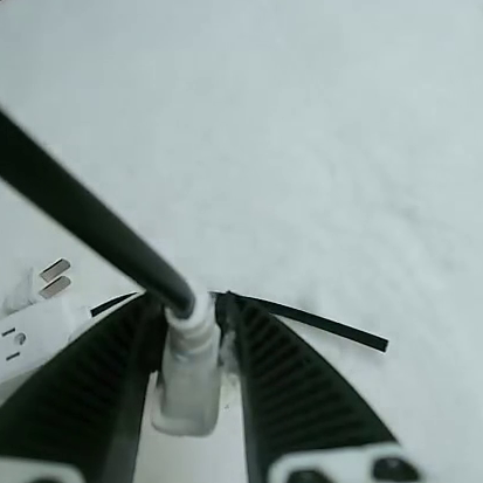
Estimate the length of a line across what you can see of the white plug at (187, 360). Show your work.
Actual span ~ 1.4 cm
Endpoints: (162, 357), (222, 365)
Apparent span = sqrt((222 - 162)**2 + (365 - 357)**2) = 61 px
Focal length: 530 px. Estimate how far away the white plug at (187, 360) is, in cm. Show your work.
Depth = focal length * actual span / apparent span = 530 * 1.4 / 61 = 12.2 cm
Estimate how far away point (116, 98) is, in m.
0.307
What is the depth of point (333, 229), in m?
0.230
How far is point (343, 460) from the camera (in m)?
0.080
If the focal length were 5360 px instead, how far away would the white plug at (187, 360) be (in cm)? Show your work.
Depth = focal length * actual span / apparent span = 5360 * 1.4 / 61 = 123.0 cm
